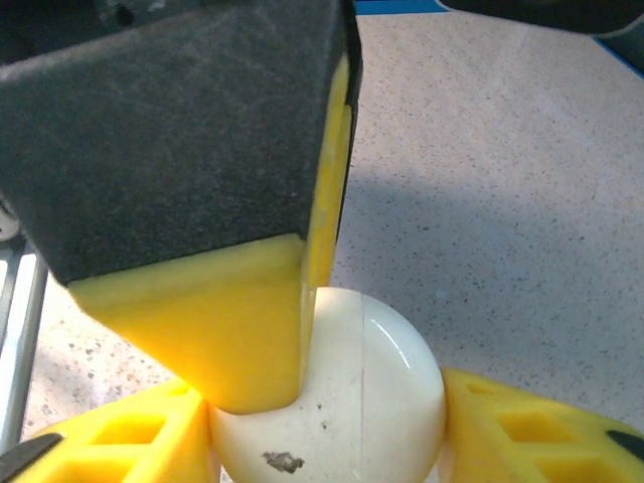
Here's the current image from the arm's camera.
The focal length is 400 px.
[request] Who's closer to the camera, the spot at pixel (378,138) or the spot at pixel (478,455)?
[reply] spot at pixel (478,455)
[request] Please compare the spot at pixel (131,326) and the spot at pixel (487,410) and say which is nearer to the camera.
[reply] spot at pixel (131,326)
[request] Q: distance between the spot at pixel (378,138) and the spot at pixel (553,56)? In cm, please. No need to be exact. Just the number.
[reply] 34
[request] What depth would a depth sensor at the camera report for the spot at pixel (71,364)? In cm, please. No need to be exact. Just the number.
[reply] 25
[request] Is the spot at pixel (553,56) more than 42 centimeters from where the picture was taken?
[reply] Yes
[request] Is the spot at pixel (611,410) less than 19 centimeters away from where the picture was taken?
[reply] No
